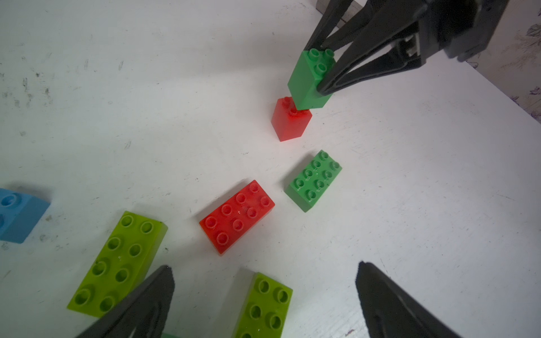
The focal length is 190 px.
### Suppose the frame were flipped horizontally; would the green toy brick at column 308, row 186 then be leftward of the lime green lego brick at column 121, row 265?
Yes.

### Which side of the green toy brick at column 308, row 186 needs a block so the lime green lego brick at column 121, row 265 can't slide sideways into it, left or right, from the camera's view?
Left.

